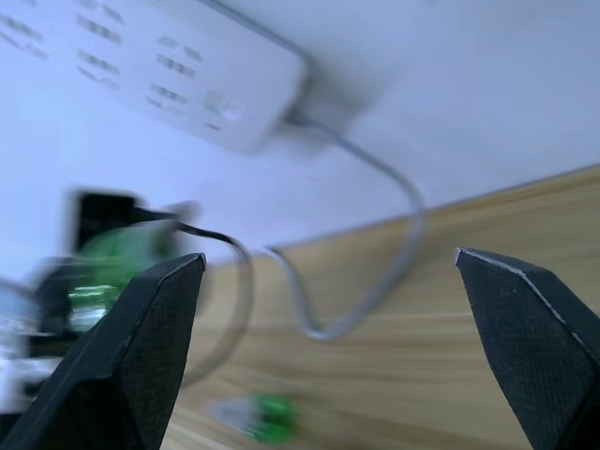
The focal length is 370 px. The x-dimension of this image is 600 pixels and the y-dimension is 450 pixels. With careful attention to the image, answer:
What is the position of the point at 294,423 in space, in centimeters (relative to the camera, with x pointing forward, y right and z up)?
(37.4, -0.6, -20.6)

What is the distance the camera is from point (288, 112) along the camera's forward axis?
26.7 cm

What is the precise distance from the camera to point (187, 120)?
0.279m

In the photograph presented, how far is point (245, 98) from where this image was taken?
0.256 m

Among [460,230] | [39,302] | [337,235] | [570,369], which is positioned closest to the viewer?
[570,369]

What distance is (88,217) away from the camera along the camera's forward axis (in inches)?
8.90

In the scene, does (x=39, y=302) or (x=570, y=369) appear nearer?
(x=570, y=369)

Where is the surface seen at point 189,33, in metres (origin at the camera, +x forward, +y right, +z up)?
(0.218, -0.067, 0.114)

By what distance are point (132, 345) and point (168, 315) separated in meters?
0.015

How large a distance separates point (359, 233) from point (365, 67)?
19.8cm

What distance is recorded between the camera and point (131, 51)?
0.760ft

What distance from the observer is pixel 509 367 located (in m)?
0.080

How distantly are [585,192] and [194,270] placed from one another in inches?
11.21

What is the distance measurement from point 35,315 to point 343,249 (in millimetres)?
292

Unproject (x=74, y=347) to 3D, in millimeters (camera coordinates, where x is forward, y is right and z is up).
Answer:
(63, -40, -22)

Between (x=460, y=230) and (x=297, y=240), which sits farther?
(x=297, y=240)

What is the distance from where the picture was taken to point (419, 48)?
228mm

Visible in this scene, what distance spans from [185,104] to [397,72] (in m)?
0.152

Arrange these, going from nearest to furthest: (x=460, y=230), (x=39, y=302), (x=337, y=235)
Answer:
1. (x=39, y=302)
2. (x=460, y=230)
3. (x=337, y=235)

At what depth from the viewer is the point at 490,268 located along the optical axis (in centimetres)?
8.8

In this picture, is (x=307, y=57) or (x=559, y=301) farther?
(x=307, y=57)

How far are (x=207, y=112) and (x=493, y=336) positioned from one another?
9.54 inches

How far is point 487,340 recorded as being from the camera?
9.0 cm
